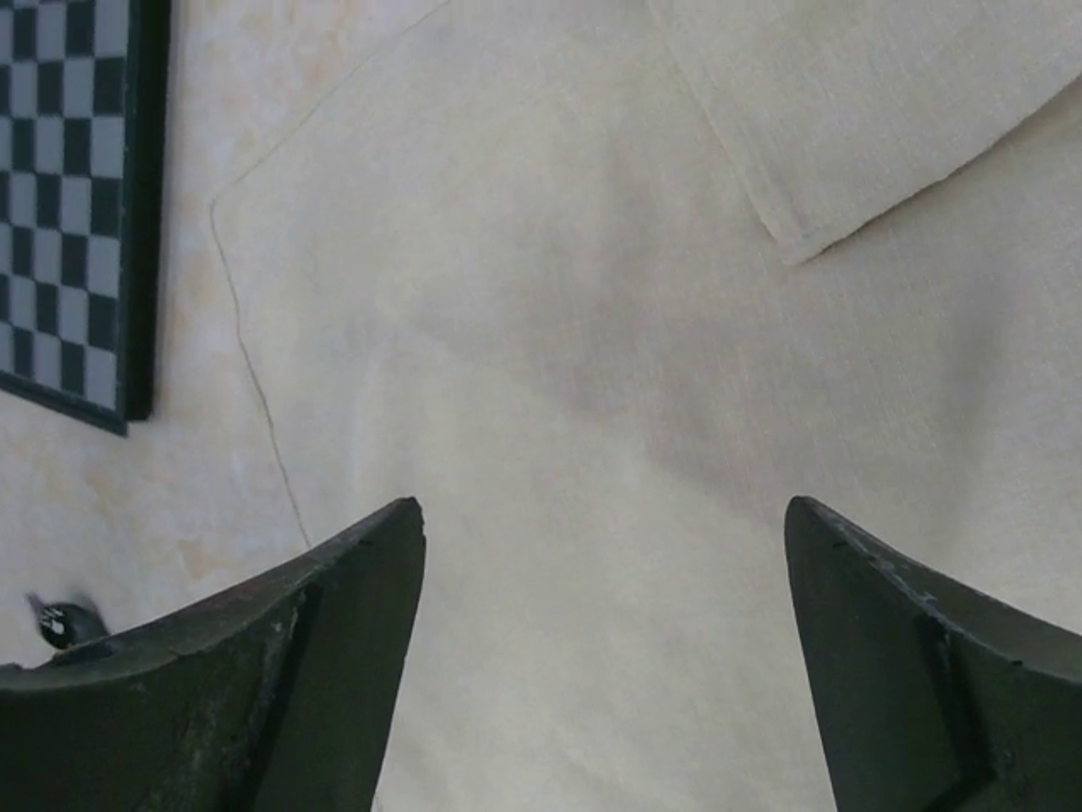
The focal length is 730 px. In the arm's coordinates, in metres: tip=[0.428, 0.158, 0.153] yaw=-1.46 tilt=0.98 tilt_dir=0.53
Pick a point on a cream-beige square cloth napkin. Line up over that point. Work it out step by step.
Cream-beige square cloth napkin: pixel (617, 339)
Going straight down, the gripper lands at: (804, 465)
Offset right in the image ≈ -0.077 m
Offset up in the image ≈ 0.049 m
Image right, in the arm's axes = (cos(yaw), sin(yaw)) = (cos(-1.46), sin(-1.46)) = (0.111, -0.994)
Image up, in the arm's axes = (-sin(yaw), cos(yaw)) = (0.994, 0.111)
Move = offset right * image right + offset up * image up = -0.077 * (0.111, -0.994) + 0.049 * (0.994, 0.111) = (0.040, 0.082) m
Target = tip + move = (0.428, 0.158) + (0.040, 0.082) = (0.468, 0.240) m
Distance to move = sqrt(0.040^2 + 0.082^2) = 0.091 m
Lined up before moving (within 0.02 m)? 0.091 >= 0.02, so no
